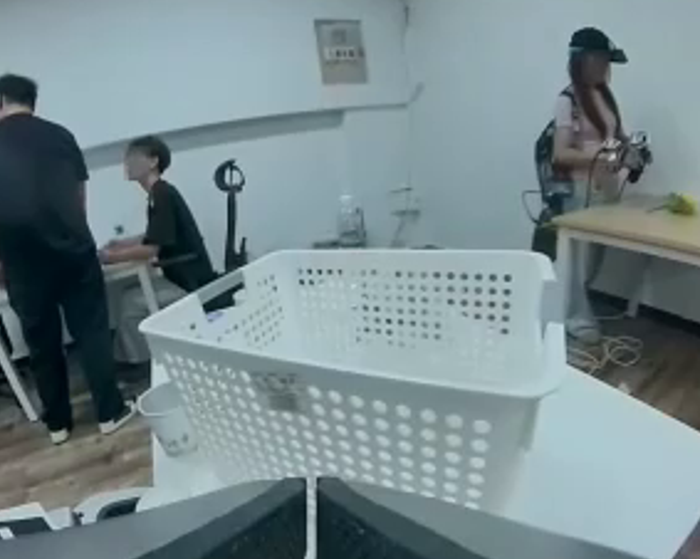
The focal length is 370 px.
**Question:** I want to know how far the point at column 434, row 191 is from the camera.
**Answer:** The z-distance from the camera to the point at column 434, row 191 is 344.7 centimeters.

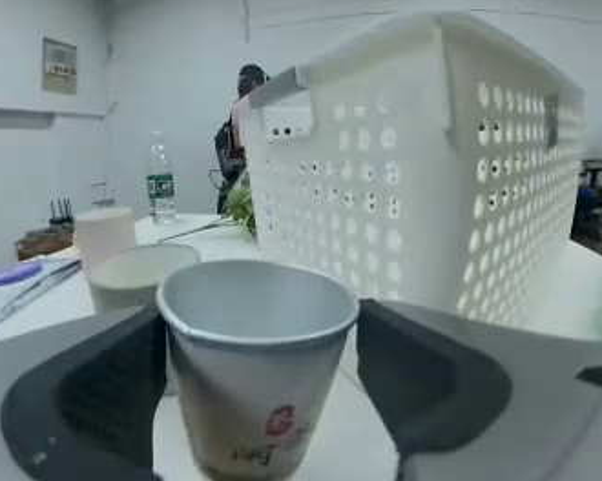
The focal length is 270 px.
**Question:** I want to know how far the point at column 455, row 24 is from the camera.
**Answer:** The z-distance from the camera to the point at column 455, row 24 is 7.9 centimeters.

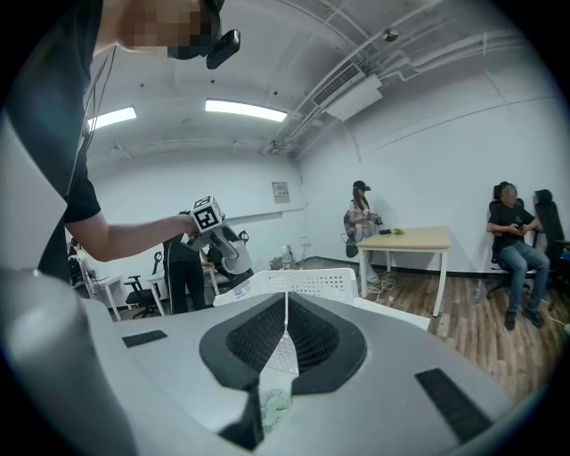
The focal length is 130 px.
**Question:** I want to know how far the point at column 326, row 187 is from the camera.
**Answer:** The z-distance from the camera to the point at column 326, row 187 is 298.4 centimeters.

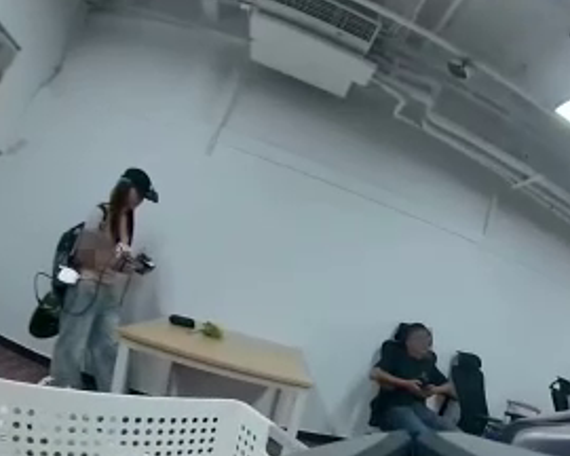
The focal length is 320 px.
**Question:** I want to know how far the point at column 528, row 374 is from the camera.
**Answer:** The z-distance from the camera to the point at column 528, row 374 is 243.6 centimeters.

